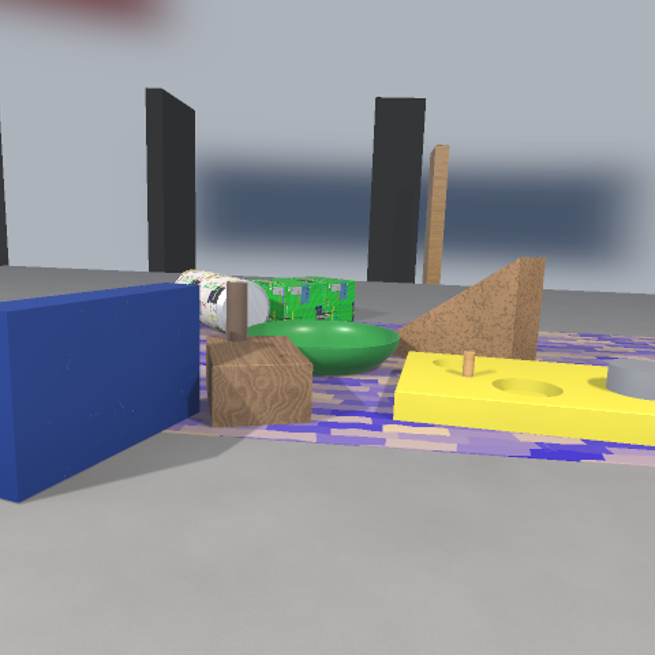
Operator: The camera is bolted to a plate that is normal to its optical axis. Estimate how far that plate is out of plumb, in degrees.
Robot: ~10°
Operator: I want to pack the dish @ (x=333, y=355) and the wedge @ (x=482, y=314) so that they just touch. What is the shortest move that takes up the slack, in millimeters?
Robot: ~10mm
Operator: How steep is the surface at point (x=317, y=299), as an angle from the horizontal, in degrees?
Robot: ~90°
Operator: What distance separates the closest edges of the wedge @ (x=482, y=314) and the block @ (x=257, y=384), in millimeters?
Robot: ~127mm
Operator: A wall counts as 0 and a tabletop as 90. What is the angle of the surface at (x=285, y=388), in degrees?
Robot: ~0°
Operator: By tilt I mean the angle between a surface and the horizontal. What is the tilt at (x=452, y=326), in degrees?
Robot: ~90°
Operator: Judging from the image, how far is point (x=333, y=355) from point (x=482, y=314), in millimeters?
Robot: ~116mm
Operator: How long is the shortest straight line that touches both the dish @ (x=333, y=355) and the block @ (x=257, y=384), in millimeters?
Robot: ~8mm
